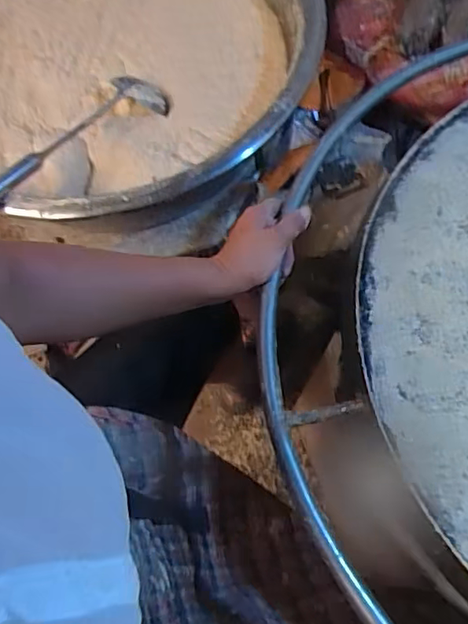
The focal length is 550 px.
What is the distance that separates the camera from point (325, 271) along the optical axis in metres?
1.34

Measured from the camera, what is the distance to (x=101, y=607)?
11.38 inches

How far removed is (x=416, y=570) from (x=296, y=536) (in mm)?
290

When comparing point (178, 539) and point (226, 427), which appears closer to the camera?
point (178, 539)

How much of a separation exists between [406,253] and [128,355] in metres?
0.36

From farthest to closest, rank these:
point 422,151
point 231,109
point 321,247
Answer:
point 321,247, point 231,109, point 422,151

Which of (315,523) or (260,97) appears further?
(260,97)

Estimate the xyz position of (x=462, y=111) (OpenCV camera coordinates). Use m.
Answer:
(0.255, -0.223, 0.602)

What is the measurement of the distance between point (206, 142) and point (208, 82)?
0.409 ft

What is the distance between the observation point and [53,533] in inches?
11.18

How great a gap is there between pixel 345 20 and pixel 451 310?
63.6cm

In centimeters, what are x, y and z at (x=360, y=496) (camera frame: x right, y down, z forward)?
(21.4, 31.2, 92.2)

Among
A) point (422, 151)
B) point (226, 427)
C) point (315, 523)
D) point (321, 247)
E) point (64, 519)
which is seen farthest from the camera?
point (226, 427)

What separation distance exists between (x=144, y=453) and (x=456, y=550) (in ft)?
1.08

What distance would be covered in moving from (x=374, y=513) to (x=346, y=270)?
598 millimetres

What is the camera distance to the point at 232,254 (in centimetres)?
55.0

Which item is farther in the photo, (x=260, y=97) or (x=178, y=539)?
(x=260, y=97)

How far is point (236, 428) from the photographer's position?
4.370 feet

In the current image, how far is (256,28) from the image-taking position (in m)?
0.81

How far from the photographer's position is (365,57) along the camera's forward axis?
843 millimetres

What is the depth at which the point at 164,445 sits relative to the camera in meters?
0.64

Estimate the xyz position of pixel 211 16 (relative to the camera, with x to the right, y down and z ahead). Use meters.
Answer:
(-0.035, -0.452, 0.835)

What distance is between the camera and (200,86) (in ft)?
2.60
